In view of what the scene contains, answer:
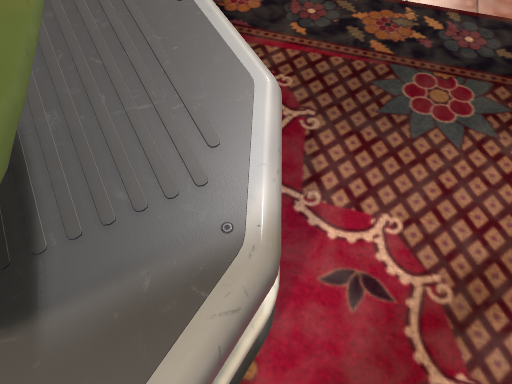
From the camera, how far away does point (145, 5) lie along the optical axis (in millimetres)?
382

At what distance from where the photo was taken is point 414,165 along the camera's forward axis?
0.60 m

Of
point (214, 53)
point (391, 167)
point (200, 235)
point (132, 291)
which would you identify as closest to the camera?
point (132, 291)

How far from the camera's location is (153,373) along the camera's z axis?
0.662ft

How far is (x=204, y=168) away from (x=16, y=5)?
0.588 ft

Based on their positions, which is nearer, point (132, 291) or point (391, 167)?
point (132, 291)

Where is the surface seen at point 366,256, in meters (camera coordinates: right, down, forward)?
(0.148, 0.087, 0.513)

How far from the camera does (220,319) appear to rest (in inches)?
8.62

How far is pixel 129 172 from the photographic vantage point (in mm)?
270

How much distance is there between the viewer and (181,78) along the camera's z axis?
323mm

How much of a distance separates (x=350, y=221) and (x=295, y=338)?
0.18 meters

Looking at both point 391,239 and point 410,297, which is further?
point 391,239

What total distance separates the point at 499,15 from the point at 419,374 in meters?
0.77

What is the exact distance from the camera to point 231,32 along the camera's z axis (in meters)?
0.36

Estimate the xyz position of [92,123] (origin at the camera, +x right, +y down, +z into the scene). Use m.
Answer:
(-0.127, -0.053, 0.296)

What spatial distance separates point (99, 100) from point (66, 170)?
69 mm

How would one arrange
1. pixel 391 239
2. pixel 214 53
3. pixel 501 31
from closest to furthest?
1. pixel 214 53
2. pixel 391 239
3. pixel 501 31

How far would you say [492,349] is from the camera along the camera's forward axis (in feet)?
1.48

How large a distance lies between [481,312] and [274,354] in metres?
0.26

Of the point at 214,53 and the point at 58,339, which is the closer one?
the point at 58,339

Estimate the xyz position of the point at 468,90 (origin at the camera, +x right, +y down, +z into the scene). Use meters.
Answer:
(0.382, -0.183, 0.687)

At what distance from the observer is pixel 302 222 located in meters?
0.54

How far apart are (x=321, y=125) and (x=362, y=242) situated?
218 millimetres
